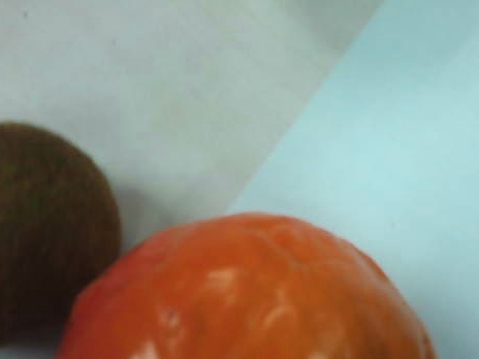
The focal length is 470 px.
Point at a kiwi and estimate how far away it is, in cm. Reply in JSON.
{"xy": [38, 218], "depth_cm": 11.2}
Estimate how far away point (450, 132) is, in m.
0.151
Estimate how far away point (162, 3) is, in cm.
16.7
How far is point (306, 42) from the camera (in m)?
0.161
